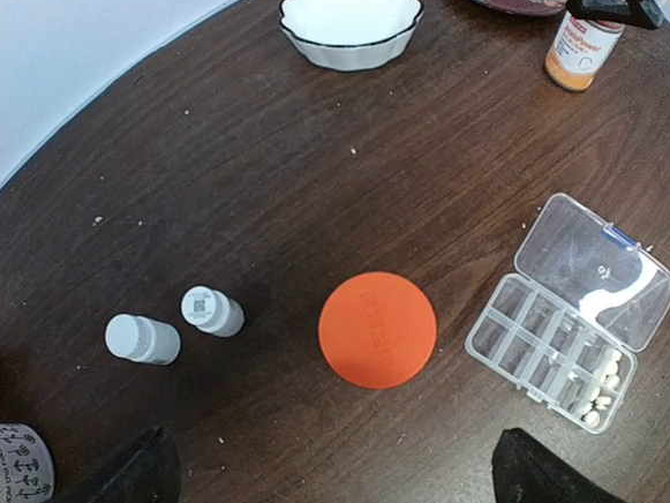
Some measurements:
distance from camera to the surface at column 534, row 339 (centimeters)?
Close to 24.2 cm.
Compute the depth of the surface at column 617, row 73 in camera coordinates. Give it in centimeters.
Roughly 31.9 cm from the viewpoint.
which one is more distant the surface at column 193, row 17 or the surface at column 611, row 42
The surface at column 193, row 17 is more distant.
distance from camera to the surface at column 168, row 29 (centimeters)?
It's 41.4 cm away.
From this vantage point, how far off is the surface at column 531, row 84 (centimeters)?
It's about 32.3 cm away.
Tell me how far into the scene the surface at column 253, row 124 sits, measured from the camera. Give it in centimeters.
I'd estimate 34.1 cm.
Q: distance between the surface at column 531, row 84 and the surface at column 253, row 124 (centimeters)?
That's roughly 27.1 cm.
